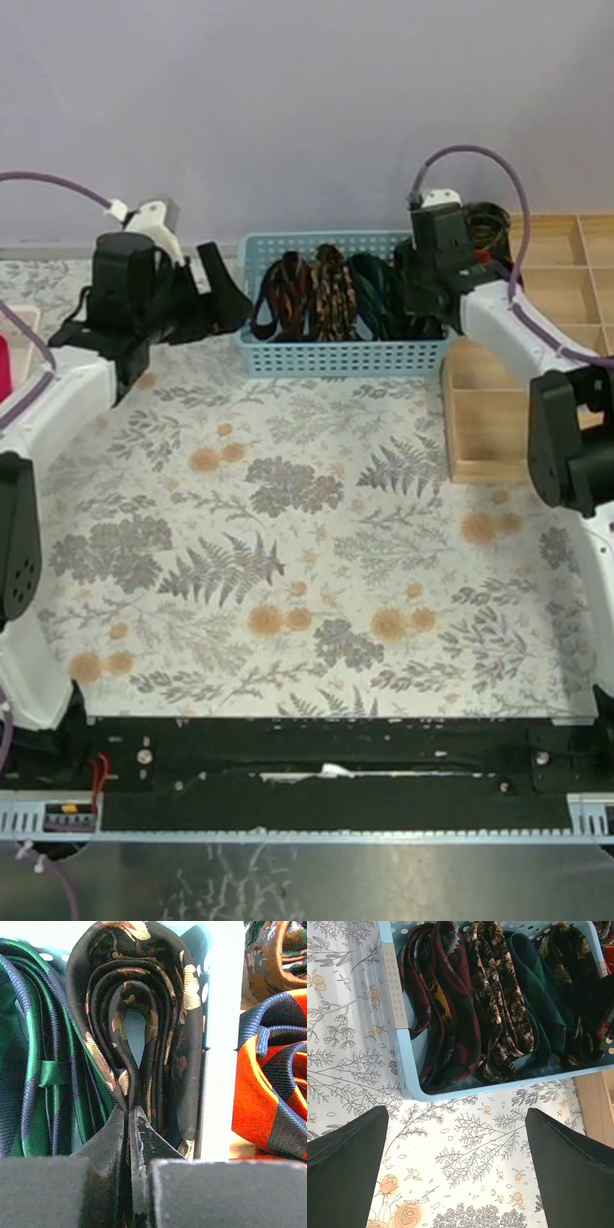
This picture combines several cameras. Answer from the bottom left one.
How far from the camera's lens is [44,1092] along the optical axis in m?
0.14

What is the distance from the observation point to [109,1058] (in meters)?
0.14

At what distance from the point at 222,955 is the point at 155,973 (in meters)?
0.04

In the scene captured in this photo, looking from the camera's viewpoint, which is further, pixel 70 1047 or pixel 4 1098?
pixel 70 1047

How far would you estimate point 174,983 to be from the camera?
138 millimetres

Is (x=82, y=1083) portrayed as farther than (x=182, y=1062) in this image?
Yes

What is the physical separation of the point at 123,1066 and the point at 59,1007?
47 millimetres

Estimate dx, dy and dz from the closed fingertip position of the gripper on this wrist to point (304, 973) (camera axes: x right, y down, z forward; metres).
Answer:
(0.093, -0.074, 0.005)

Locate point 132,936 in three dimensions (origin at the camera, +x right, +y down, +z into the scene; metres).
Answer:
(-0.010, -0.064, 0.129)

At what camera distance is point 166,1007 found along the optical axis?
0.489ft

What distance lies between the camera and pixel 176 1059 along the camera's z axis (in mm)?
138

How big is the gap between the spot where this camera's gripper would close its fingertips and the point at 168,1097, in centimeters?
2.3

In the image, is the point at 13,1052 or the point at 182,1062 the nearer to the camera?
the point at 182,1062

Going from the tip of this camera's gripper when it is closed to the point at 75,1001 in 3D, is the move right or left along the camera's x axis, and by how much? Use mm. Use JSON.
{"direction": "left", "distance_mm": 23}

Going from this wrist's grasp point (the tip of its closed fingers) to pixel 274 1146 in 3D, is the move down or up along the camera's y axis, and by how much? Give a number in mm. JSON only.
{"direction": "down", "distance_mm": 22}

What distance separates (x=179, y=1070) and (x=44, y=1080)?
0.07m

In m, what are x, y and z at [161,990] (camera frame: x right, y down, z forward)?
(0.004, -0.045, 0.148)

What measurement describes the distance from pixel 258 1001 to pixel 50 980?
122 mm

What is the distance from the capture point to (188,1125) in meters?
0.12

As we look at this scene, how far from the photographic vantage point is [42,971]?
139 mm

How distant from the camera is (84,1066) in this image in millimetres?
155

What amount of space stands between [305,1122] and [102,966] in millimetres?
122

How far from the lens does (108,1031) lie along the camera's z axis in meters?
0.14

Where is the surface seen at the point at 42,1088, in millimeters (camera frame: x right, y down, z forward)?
(-59, 7, 141)

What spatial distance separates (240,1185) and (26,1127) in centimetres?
12.6
